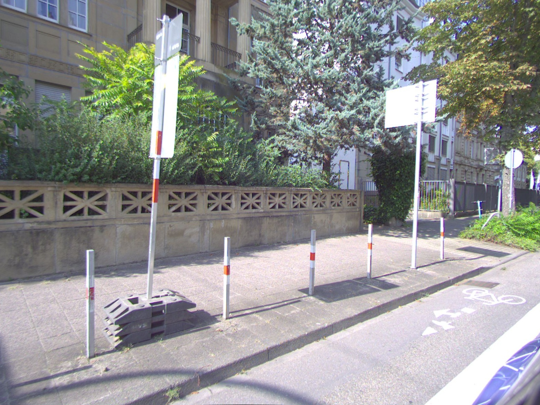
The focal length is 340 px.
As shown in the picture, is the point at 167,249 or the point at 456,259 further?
the point at 456,259

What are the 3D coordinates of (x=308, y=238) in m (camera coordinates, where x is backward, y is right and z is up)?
(-9.43, 1.06, -0.95)

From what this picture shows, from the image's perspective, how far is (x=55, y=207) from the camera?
4.89 m

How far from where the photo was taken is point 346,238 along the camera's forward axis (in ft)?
32.2

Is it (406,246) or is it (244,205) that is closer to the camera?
(244,205)

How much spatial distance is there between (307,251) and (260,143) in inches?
129

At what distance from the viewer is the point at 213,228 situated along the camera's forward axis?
7054 millimetres

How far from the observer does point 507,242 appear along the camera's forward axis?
1082cm

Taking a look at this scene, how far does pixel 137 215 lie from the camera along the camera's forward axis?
584cm

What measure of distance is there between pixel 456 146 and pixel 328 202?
34723 millimetres

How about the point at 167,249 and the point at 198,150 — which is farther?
the point at 198,150

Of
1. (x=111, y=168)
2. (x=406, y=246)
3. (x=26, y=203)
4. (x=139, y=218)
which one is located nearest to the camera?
(x=26, y=203)

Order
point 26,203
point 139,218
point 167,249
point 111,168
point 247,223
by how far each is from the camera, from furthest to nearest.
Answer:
point 247,223 > point 167,249 > point 139,218 > point 111,168 > point 26,203

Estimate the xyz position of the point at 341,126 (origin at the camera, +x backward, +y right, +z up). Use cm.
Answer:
(-968, 201, 207)

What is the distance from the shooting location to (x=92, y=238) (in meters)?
5.27

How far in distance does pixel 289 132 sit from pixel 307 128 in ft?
2.31

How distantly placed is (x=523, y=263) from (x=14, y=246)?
10.1m

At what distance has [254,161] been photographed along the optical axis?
822cm

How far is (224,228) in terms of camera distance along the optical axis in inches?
286

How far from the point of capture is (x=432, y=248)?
9309 mm

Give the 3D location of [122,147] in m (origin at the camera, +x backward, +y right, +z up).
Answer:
(-5.92, -2.69, 0.96)

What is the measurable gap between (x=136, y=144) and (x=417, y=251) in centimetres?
674

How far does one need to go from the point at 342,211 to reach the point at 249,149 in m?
3.74
